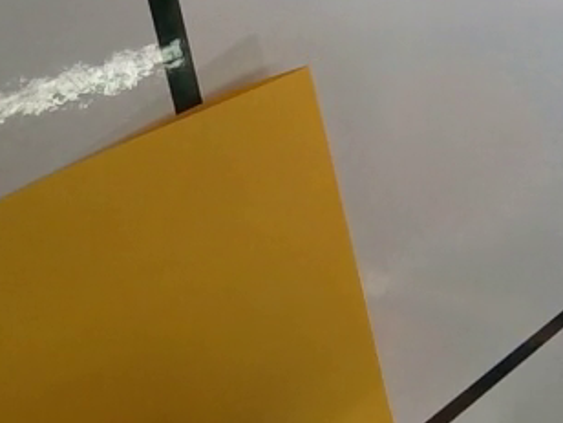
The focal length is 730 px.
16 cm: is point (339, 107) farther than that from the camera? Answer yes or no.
No.
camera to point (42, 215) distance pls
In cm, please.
7.5 cm.
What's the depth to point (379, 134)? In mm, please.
108 mm.
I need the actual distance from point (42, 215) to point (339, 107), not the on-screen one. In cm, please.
4.5 cm.
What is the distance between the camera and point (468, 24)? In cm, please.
11.8 cm.
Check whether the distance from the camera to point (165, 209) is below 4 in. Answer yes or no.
Yes.
